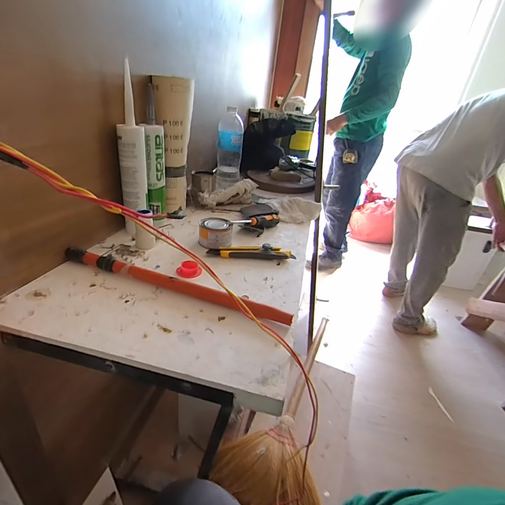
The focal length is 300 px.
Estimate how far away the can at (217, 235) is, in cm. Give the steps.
Opposite edges: (198, 232), (232, 232)
Actual span parallel to the image plane ≈ 7.1 cm
Span in pixels = 232 − 198 = 34 px
Distance from the camera = focal length × actual span ÷ span in pixels = 300 × 7.1 ÷ 34 = 62.6 cm
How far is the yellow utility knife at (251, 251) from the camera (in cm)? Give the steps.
Opposite edges: (206, 252), (291, 251)
Actual span parallel to the image plane ≈ 17.1 cm
Span in pixels = √((291 − 206)² + (252 − 251)²) = 85 px
Distance from the camera = focal length × actual span ÷ span in pixels = 300 × 17.1 ÷ 85 = 60.4 cm
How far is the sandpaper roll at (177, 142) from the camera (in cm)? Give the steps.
Opposite edges: (172, 76), (172, 212)
Actual span parallel to the image plane ≈ 32.6 cm
Span in pixels = 212 − 76 = 136 px
Distance from the camera = focal length × actual span ÷ span in pixels = 300 × 32.6 ÷ 136 = 71.9 cm
